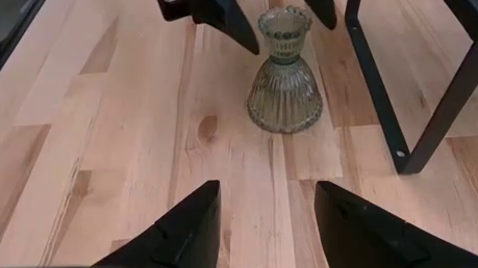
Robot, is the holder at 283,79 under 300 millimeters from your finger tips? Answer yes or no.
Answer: Yes.
